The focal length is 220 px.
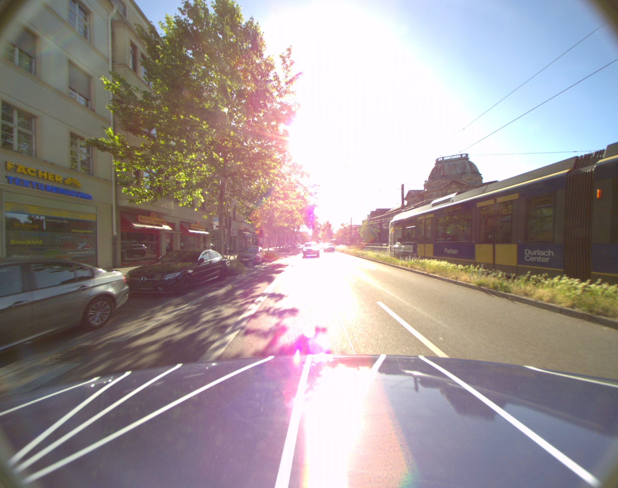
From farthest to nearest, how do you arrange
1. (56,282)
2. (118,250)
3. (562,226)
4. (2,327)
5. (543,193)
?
(118,250), (543,193), (562,226), (56,282), (2,327)

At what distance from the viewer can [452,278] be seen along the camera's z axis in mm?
7692

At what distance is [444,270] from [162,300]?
33.2 feet

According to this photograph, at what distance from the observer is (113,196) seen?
12383 millimetres

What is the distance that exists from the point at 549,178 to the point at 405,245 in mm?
8094

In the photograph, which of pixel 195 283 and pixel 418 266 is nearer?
pixel 195 283

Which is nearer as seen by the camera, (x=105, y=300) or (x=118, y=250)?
(x=105, y=300)

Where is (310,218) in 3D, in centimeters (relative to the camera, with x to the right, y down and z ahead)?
(3, -865, 6804)

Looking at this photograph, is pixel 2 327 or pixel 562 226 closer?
pixel 2 327

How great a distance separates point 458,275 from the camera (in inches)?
303

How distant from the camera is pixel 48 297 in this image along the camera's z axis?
3489 millimetres

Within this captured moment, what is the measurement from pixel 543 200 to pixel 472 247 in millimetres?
2630

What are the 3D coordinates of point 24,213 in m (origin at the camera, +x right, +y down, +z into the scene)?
(-11.25, -1.31, 8.56)

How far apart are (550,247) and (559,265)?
18.9 inches

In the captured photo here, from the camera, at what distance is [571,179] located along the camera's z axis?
4926 millimetres

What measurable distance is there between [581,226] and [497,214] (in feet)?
6.71

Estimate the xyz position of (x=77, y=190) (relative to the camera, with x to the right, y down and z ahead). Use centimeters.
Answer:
(-1131, -273, 1055)

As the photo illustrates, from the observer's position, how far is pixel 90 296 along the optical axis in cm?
410

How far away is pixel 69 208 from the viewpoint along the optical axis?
10.1 m

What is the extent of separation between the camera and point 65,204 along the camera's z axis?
997 cm

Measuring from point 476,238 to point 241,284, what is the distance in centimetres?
930

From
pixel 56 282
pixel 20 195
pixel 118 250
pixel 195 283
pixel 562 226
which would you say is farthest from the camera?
pixel 118 250

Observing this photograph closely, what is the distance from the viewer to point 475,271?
24.0 ft
